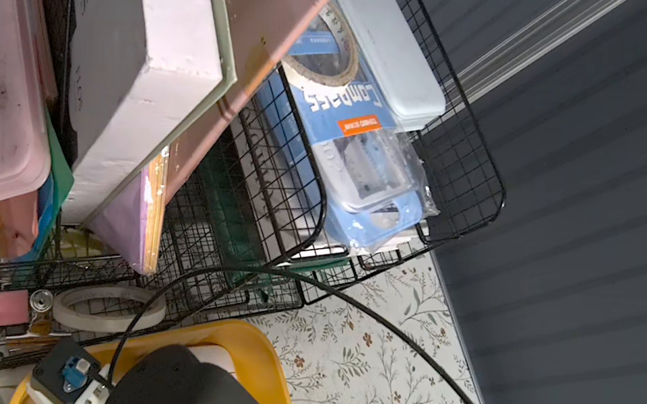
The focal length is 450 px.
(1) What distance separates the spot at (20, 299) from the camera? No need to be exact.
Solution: 29 centimetres
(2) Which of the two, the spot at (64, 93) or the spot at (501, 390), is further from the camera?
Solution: the spot at (501, 390)
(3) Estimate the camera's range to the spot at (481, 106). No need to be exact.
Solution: 83 centimetres
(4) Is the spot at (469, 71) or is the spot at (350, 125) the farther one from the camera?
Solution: the spot at (469, 71)
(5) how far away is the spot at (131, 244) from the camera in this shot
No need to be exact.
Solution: 30 centimetres
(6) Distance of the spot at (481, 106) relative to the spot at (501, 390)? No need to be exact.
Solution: 42 centimetres
